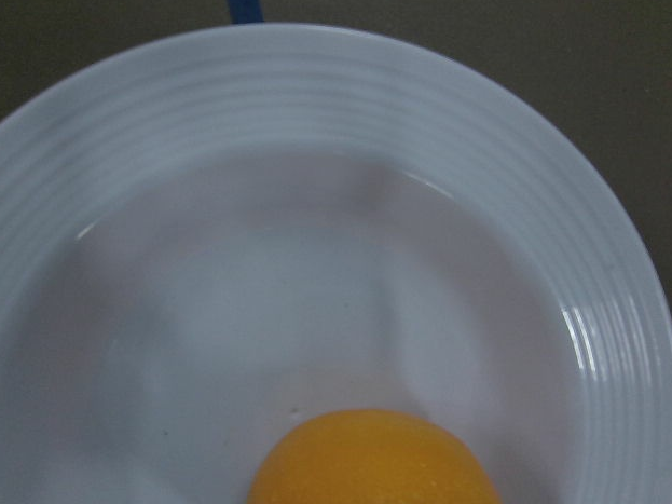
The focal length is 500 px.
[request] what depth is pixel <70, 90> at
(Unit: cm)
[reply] About 12.1 cm.
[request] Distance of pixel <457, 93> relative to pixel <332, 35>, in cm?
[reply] About 3.7 cm.
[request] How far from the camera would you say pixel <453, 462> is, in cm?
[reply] About 13.5 cm.
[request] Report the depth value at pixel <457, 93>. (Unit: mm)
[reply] About 136 mm.
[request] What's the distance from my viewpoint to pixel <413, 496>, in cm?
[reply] About 12.0 cm.
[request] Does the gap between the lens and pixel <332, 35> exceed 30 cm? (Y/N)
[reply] N.
